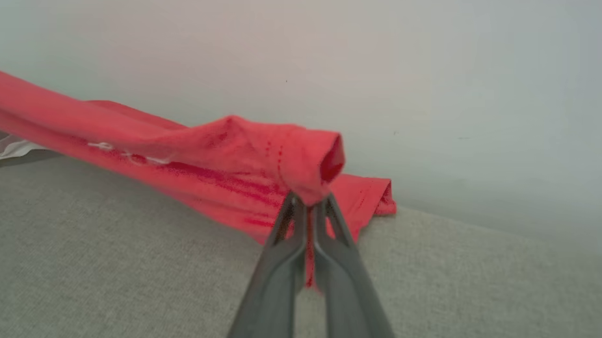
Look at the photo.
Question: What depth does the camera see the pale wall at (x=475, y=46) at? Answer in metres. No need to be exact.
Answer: Roughly 0.28 metres

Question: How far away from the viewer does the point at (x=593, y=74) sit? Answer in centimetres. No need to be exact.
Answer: Roughly 27 centimetres

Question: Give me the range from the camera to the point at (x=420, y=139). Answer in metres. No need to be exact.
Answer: Roughly 0.37 metres

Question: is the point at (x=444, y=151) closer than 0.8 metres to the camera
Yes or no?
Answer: Yes

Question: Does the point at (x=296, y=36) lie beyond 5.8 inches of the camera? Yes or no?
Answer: Yes

